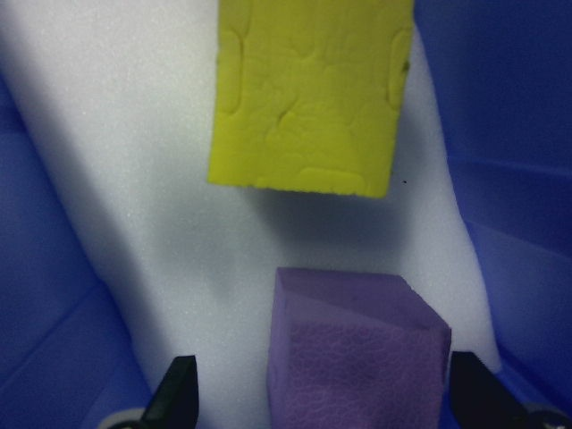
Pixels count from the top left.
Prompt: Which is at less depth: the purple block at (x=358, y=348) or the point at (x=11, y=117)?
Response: purple block at (x=358, y=348)

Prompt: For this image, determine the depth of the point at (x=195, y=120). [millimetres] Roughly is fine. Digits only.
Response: 182

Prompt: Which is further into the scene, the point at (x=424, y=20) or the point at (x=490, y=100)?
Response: point at (x=424, y=20)

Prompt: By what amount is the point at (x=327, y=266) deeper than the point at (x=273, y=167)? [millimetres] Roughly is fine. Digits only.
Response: 73

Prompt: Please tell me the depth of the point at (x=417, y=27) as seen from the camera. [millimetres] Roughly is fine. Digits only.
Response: 183

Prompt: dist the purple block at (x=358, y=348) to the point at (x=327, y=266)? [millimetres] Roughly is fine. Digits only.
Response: 61

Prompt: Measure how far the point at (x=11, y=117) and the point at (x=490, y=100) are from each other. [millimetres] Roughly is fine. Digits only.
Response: 189

